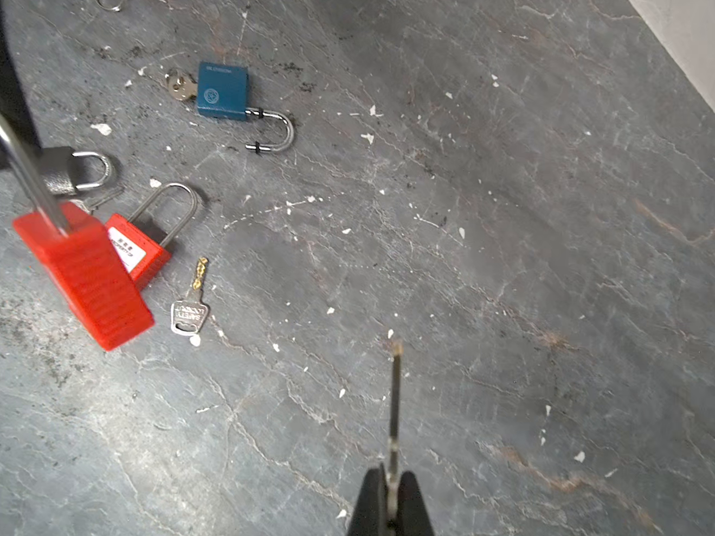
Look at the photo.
Query: Compare the depth of point (446, 354) and the lock located at (83, 275). Which is farther? Reply in plain English.
Result: Point (446, 354) is more distant.
Query: i need the depth for the blue padlock located at (223, 92)
Roughly is fine. Reply in plain English.
Result: Roughly 29 cm.
Query: Camera-to-point (322, 483) range? Roughly is fine. Reply in plain English.
Result: Its depth is about 27 cm.
Query: Say whether point (275, 439) sits closer to the lens than point (647, 116) does. (Y/N)
Result: Y
Query: Taking 10 cm as the threshold, is point (143, 338) beyond it from the camera? (Y/N)
Result: Y
Query: Tell me the distance from the viewpoint to point (242, 63). Roughly is fine. Reply in plain English.
Result: About 31 cm from the camera.
